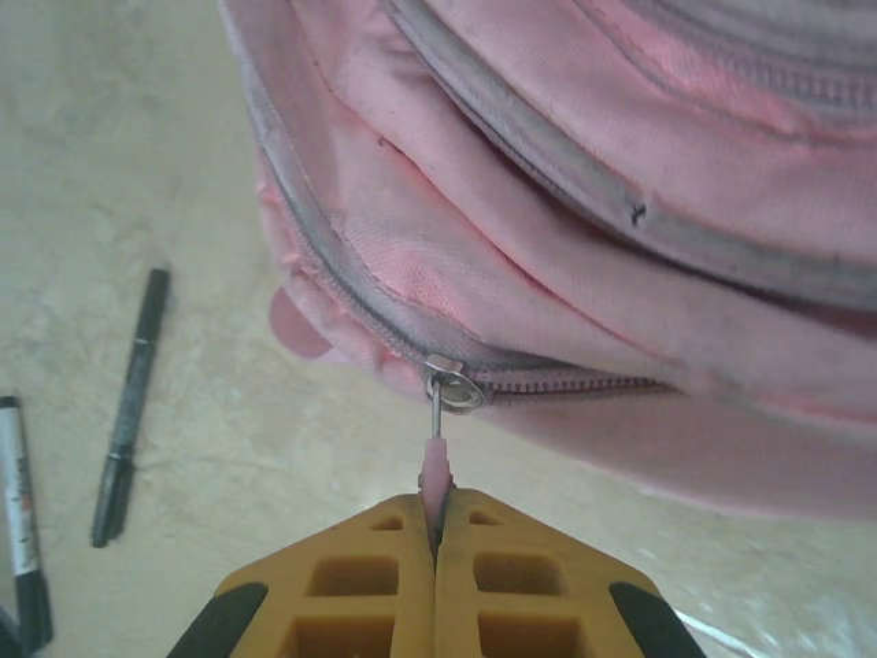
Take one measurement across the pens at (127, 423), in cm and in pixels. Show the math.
Physical size ≈ 13.9 cm
Edge pixels: (104, 546), (156, 269)
Size in pixels = sqrt((156 - 104)^2 + (546 - 269)^2) = 282 px
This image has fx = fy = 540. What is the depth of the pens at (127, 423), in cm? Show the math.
Depth = focal length * physical size / size in pixels = 540 * 13.9 / 282 = 26.6 cm
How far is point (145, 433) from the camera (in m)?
0.260
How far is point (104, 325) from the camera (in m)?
0.283
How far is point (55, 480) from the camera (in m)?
0.292
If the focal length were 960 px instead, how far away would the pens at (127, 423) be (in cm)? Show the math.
Depth = focal length * physical size / size in pixels = 960 * 13.9 / 282 = 47.3 cm
